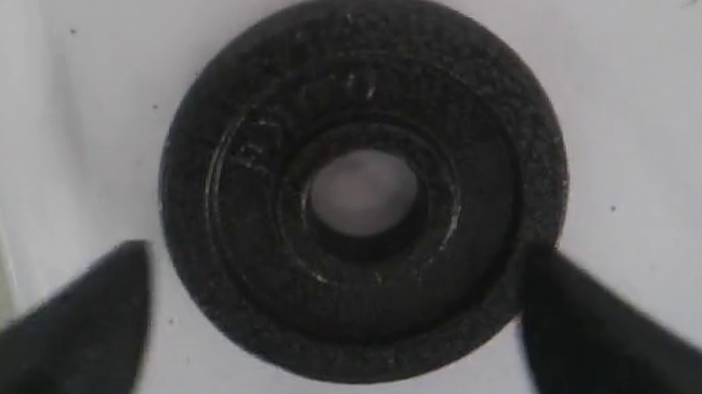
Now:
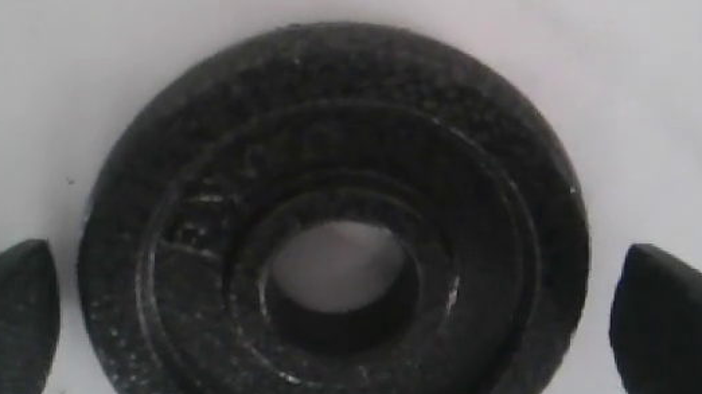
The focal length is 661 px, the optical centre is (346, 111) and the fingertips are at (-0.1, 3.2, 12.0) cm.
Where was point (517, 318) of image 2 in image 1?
[503, 245]
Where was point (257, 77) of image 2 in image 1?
[317, 26]
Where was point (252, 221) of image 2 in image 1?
[300, 145]
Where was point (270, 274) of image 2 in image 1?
[309, 194]
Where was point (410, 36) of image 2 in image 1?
[437, 6]
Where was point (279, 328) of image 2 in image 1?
[313, 234]
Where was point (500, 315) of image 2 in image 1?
[490, 237]
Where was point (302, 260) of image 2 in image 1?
[334, 187]
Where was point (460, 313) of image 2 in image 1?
[458, 238]
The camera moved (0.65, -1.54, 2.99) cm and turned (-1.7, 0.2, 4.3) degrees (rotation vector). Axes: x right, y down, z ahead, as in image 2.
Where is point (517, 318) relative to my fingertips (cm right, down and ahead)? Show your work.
In image 1: (503, 245)
Lens distortion: small
Without the rotation = (503, 245) rotated by (1.7, -0.2, -4.3) degrees = (509, 213)
Parallax in y = 213 - 318 = -105 px
Pixels from centre = 213 - 111 = 102 px
Depth = (focal length * move down - pixels from centre * move ahead) / parallax = (661 * (-1.54) - 102 * 2.99) / (-105) = (-1017.94 - 304.98) / (-105) = -1322.92 / (-105) = 12.6 cm
Right of the camera = (x - centre x) * depth / focal length = (517 - 346) * 12.6 / 661 = 3.3 cm
Down from the camera = (y - centre y) * depth / focal length = (318 - 111) * 12.6 / 661 = 3.9 cm
Offset = (right, down, depth) - fingertips = (3.3, 3.9, 12.6) - (-0.1, 3.2, 12.0) = (3.4, 0.7, 0.6) cm
Would the fingertips close on that exact spot? maybe
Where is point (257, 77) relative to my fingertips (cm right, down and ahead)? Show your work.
In image 1: (317, 26)
Lens distortion: small
Without the rotation = (317, 26) rotated by (1.7, -0.2, -4.3) degrees = (308, 8)
Parallax in y = 8 - 77 = -69 px
Pixels from centre = 8 - 111 = -103 px
Depth = (focal length * move down - pixels from centre * move ahead) / parallax = (661 * (-1.54) - (-103) * 2.99) / (-69) = (-1017.94 - (-307.97)) / (-69) = -709.97 / (-69) = 10.3 cm
Right of the camera = (x - centre x) * depth / focal length = (257 - 346) * 10.3 / 661 = -1.4 cm
Down from the camera = (y - centre y) * depth / focal length = (77 - 111) * 10.3 / 661 = -0.5 cm
Offset = (right, down, depth) - fingertips = (-1.4, -0.5, 10.3) - (-0.1, 3.2, 12.0) = (-1.3, -3.7, -1.7) cm
Would the fingertips close on that exact spot? no
